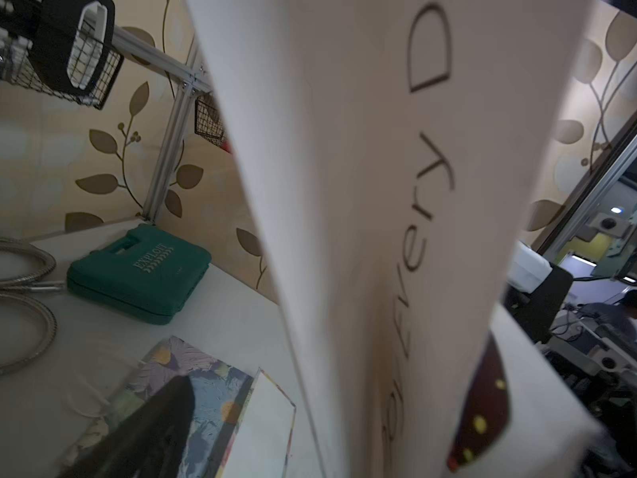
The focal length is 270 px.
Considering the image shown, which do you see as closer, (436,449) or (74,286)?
(436,449)

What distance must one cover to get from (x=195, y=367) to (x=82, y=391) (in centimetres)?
15.3

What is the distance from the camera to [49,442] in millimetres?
306

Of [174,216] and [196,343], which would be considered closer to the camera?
[196,343]

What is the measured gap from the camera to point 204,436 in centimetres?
38.8

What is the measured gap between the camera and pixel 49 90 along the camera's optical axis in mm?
337

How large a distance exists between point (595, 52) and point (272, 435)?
3.202ft

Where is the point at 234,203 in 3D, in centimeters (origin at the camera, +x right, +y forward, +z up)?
(-25.6, 81.0, 10.1)

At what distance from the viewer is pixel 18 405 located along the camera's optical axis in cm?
31.9

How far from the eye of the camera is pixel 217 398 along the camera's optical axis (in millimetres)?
444

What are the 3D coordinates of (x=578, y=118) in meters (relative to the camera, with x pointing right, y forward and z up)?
(0.596, 0.620, 0.260)

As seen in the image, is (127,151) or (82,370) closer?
(82,370)

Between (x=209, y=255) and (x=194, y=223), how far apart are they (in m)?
0.21

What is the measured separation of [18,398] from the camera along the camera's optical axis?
324mm

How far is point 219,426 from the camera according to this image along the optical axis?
1.349 ft

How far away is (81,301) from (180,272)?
0.17 metres

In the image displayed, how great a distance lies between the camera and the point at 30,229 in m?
0.54
